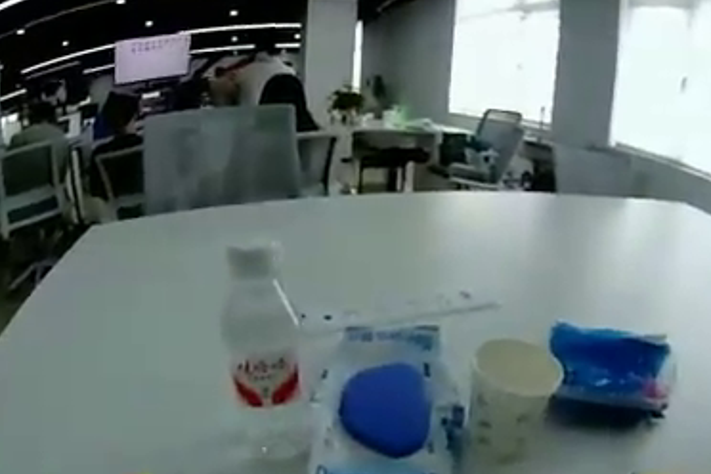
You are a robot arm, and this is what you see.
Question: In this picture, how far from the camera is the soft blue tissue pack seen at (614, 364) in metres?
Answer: The camera's distance to the soft blue tissue pack seen at (614, 364) comes out to 0.354 m.

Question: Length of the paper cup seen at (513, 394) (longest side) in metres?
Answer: The estimated length of the paper cup seen at (513, 394) is 0.093 m.

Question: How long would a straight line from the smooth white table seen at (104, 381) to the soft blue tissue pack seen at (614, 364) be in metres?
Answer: The Euclidean distance from the smooth white table seen at (104, 381) to the soft blue tissue pack seen at (614, 364) measures 0.551 m.

